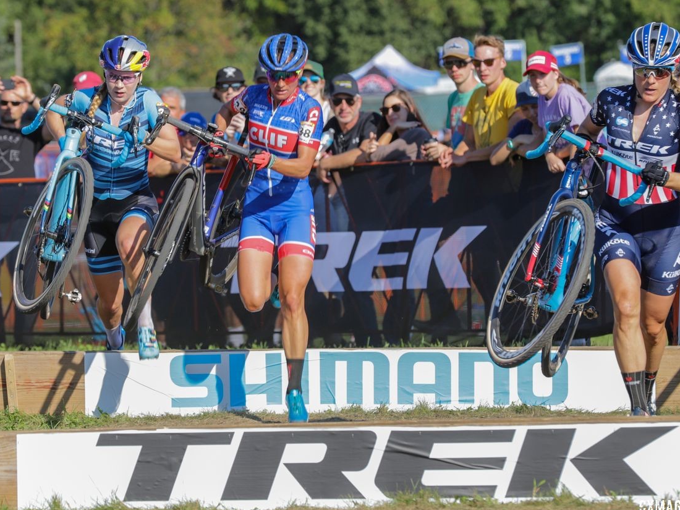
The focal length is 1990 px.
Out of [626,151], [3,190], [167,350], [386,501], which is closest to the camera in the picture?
[386,501]

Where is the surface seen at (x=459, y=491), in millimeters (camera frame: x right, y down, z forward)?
(660, 1302, 10989)

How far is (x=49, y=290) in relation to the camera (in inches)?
538

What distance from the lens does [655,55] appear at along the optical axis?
12.4 meters

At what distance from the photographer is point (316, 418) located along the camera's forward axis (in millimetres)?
14768

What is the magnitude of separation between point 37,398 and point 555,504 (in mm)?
5699

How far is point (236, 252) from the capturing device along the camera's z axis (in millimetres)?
15834

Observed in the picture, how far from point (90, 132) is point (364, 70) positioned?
47.3 metres

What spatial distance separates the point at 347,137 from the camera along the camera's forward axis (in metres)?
19.5

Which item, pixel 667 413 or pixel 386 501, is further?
pixel 667 413

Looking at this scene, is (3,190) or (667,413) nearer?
(667,413)

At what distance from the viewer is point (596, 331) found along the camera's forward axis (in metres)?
17.7

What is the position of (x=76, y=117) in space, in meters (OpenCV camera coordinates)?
(-1.84, -0.96, 13.97)

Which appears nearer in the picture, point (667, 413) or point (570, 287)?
point (570, 287)

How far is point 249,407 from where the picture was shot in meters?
15.4

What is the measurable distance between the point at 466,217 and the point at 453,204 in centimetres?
19

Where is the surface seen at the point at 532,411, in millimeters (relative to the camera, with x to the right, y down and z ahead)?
(1424, 1157, 14733)

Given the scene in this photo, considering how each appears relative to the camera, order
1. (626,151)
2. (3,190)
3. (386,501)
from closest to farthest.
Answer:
(386,501) → (626,151) → (3,190)

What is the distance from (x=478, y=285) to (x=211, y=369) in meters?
3.52

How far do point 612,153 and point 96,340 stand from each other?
8163mm

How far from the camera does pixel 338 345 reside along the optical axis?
61.3ft

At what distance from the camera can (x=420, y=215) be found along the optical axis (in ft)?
60.4

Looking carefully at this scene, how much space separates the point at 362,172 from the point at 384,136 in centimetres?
97
